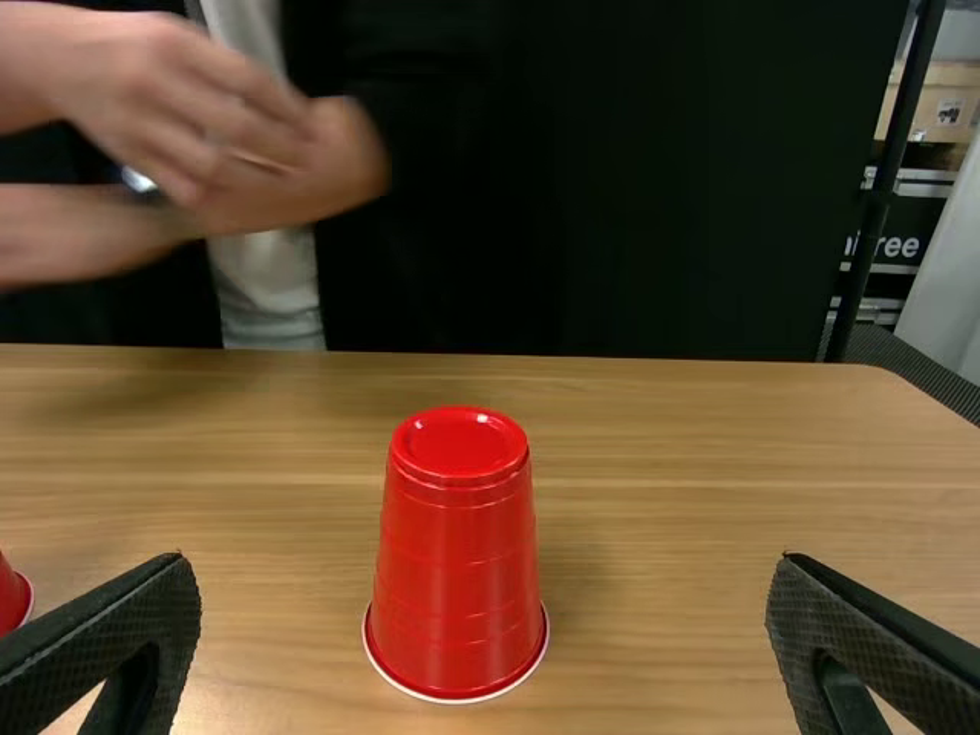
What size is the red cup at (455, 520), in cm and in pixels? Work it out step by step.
True size ≈ 13.7 cm
Opposite edges: (455, 408), (455, 702)
Apparent size = 702 - 408 = 294 px
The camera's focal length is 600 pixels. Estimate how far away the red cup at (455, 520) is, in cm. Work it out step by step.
Distance from the camera = focal length · true size / apparent size = 600 · 13.7 / 294 = 28.0 cm
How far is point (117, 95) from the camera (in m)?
0.315
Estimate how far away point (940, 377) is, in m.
1.684
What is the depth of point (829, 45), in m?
0.709
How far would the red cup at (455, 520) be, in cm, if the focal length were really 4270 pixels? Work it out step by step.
Distance from the camera = focal length · true size / apparent size = 4270 · 13.7 / 294 = 199.0 cm
